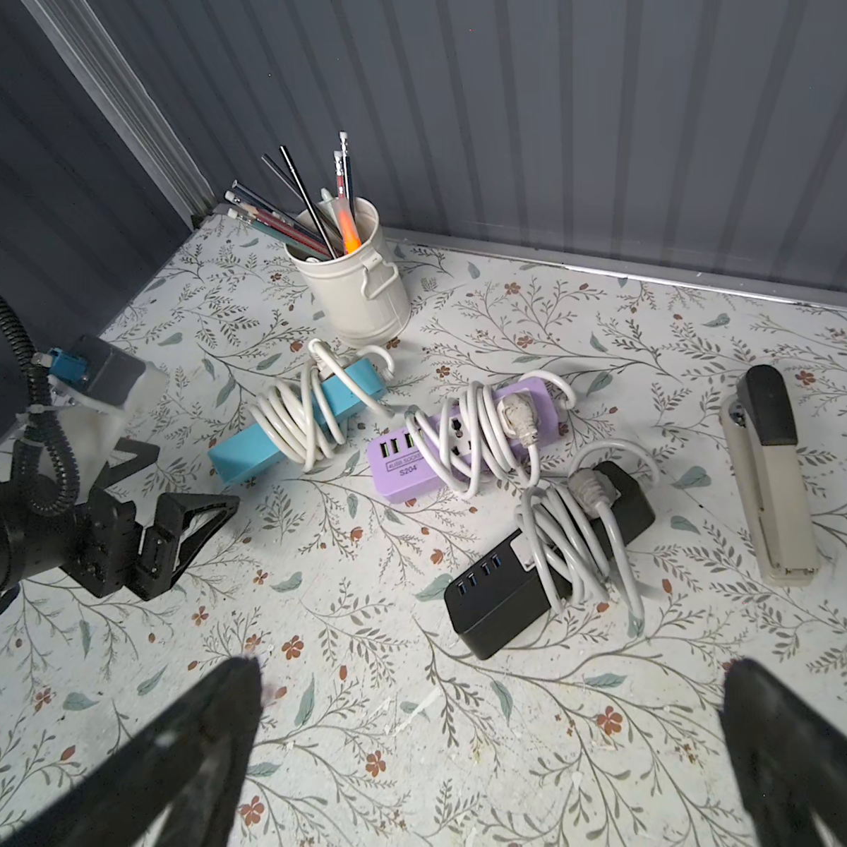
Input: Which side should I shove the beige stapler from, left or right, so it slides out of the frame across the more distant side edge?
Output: right
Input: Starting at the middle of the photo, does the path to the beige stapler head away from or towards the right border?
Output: towards
